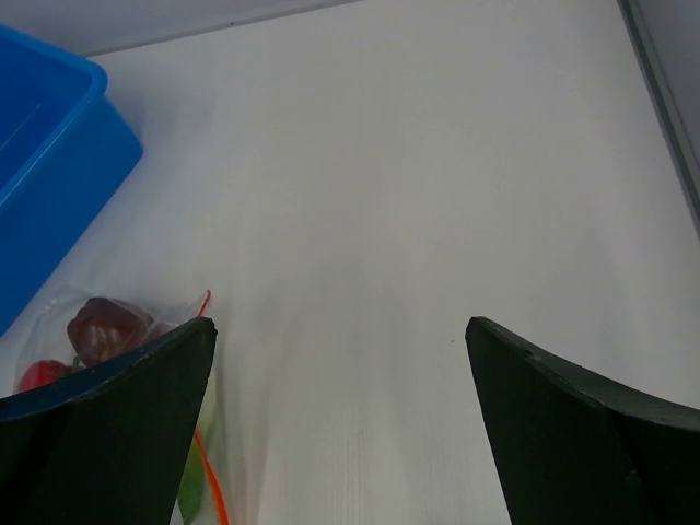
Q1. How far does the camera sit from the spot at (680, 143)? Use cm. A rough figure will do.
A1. Approx. 45 cm

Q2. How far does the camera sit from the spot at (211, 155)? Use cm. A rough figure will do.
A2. Approx. 57 cm

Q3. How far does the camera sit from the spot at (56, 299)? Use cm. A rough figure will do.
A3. Approx. 54 cm

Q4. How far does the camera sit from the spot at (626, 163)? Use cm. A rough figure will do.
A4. Approx. 45 cm

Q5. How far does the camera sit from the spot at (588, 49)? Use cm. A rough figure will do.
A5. Approx. 51 cm

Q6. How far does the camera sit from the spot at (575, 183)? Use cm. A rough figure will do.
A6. Approx. 45 cm

